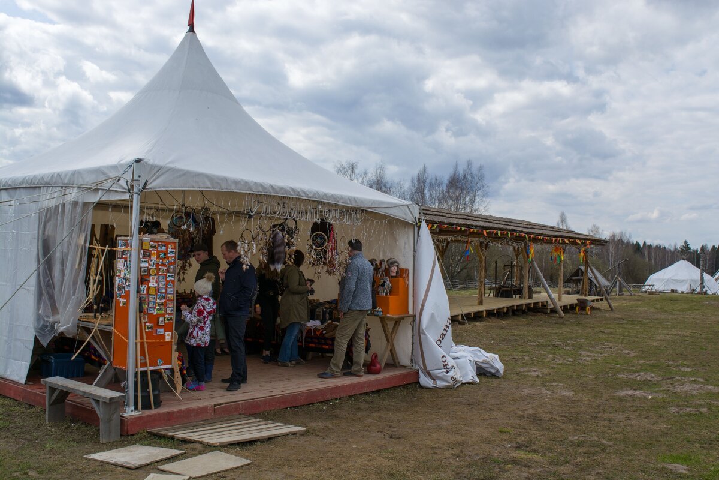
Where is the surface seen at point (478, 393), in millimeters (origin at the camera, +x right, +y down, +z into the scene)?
(1413, 1819, 7023)

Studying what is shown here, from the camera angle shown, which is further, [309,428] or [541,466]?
[309,428]

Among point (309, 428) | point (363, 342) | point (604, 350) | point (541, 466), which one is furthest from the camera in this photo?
point (604, 350)

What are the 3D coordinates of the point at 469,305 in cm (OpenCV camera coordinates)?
(300, 177, 1611)

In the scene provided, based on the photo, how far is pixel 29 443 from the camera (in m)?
4.59

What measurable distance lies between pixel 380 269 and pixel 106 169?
11.5 feet

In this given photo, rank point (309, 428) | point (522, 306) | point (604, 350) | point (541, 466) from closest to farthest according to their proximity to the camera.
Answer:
point (541, 466), point (309, 428), point (604, 350), point (522, 306)

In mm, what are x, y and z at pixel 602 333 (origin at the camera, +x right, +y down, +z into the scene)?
(5574, 2151, 13562)

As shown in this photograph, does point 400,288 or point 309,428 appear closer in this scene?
point 309,428

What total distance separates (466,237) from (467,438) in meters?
9.83

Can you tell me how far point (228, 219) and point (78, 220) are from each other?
4239 millimetres

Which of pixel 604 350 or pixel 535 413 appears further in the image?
pixel 604 350

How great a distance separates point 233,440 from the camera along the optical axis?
4633 mm

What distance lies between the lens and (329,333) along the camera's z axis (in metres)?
7.67

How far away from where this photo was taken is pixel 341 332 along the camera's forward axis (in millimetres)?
6754

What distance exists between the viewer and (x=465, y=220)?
14.5 meters

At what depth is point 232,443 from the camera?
4.65 metres

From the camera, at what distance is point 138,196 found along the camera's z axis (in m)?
4.91

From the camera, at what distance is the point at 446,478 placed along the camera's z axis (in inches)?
162

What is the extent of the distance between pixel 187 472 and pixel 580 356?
26.5ft

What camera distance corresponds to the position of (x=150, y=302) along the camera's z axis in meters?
5.05

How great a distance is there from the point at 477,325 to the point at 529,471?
32.5ft

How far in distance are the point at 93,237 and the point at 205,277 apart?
273cm
